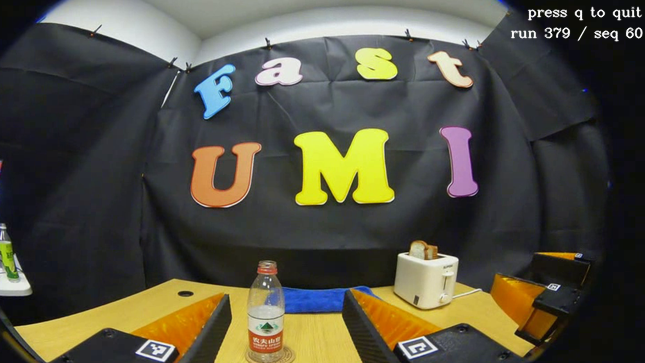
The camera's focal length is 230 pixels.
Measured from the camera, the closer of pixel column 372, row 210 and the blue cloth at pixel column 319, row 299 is the blue cloth at pixel column 319, row 299.
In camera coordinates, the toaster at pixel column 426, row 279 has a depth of 443 mm.
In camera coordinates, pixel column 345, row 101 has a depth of 817 mm.
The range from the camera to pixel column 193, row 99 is 890 mm.
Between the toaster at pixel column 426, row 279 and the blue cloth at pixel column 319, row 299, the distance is 296 mm.
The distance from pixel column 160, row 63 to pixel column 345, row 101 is 1063 mm.
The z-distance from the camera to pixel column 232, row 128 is 821 mm.
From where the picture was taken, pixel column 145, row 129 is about 747 mm away.
